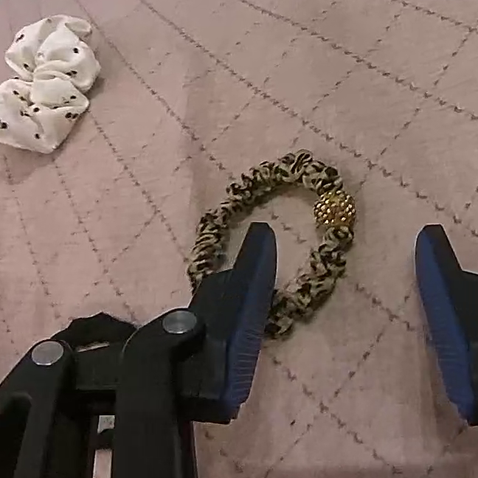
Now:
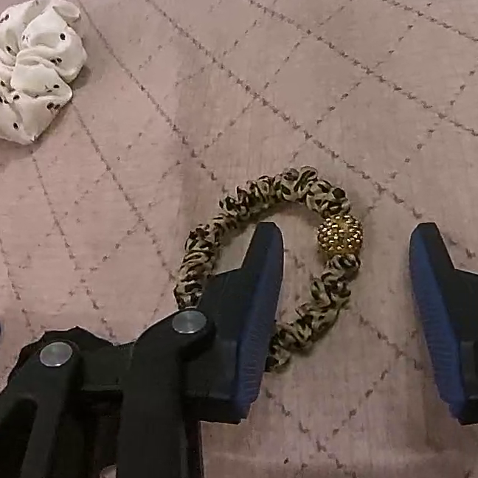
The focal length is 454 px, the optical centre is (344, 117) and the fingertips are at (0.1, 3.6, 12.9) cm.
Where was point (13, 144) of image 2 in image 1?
[36, 153]
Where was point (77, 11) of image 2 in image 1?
[88, 26]
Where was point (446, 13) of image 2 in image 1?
[430, 1]
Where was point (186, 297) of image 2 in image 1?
[198, 276]
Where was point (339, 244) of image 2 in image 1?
[333, 217]
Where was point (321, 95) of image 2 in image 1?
[317, 85]
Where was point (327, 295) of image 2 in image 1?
[324, 265]
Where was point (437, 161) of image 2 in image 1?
[423, 137]
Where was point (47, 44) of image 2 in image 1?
[62, 59]
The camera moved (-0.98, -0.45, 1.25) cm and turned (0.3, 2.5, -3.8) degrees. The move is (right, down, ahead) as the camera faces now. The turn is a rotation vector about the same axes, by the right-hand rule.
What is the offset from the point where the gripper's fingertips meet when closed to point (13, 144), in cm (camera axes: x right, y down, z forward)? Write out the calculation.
In image 1: (36, 153)
Lens distortion: too large to triangulate
Estimated depth ≈ 19.5 cm
Right of the camera ≈ -17.7 cm
Down from the camera ≈ 1.4 cm
From the fingertips = (right, down, depth) − fingertips = (-17.7, 1.4, 19.5) − (0.1, 3.6, 12.9) = (-17.8, -2.2, 6.6) cm
Between the fingers? no
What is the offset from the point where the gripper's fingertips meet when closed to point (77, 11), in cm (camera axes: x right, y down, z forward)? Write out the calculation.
In image 1: (88, 26)
Lens distortion: too large to triangulate
Estimated depth ≈ 21.8 cm
Right of the camera ≈ -15.0 cm
Down from the camera ≈ -6.0 cm
From the fingertips = (right, down, depth) − fingertips = (-15.0, -6.0, 21.8) − (0.1, 3.6, 12.9) = (-15.1, -9.6, 8.9) cm
Between the fingers? no
